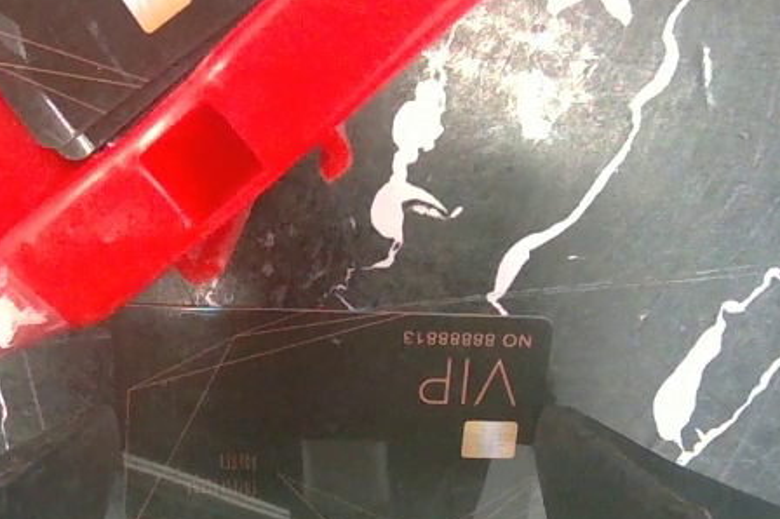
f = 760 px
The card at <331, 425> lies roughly 0.4 cm from the fingertips.
